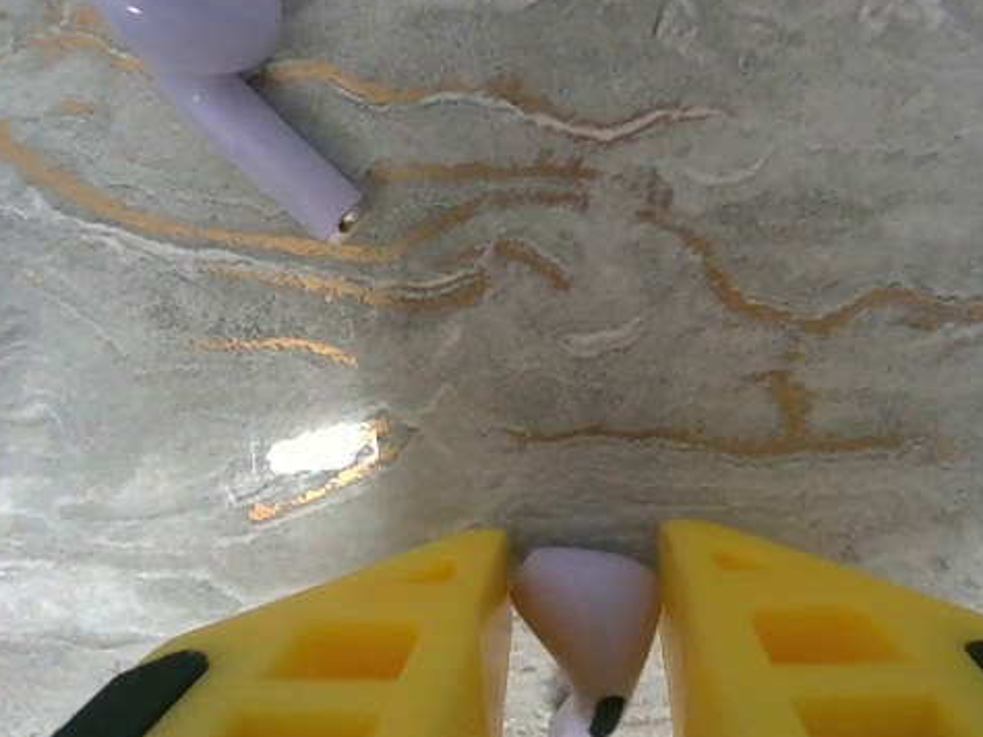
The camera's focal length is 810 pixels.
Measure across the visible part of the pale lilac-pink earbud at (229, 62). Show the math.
True size ≈ 1.2 cm
Opposite edges: (180, 105), (280, 20)
Size in pixels = √((280 − 180)² + (105 − 20)²) = 131 px
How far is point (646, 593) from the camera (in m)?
0.089
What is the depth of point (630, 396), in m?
0.087
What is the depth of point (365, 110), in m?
0.078
